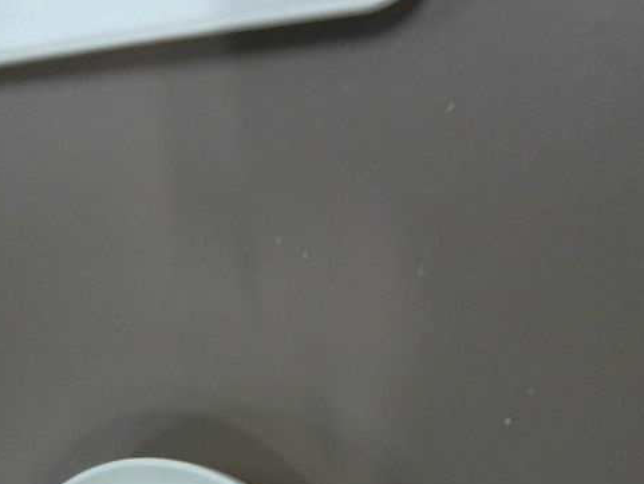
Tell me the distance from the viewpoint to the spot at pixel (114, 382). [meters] Somewhere near 0.311 meters.
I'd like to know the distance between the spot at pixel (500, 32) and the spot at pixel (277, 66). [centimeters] ~9.6 centimeters
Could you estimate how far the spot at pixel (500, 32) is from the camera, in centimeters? Around 24.3 centimeters.
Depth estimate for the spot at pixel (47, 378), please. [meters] It's about 0.326 meters away.
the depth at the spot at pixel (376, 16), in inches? I'd estimate 10.2 inches.
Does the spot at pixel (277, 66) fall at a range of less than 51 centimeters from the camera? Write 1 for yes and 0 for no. 1
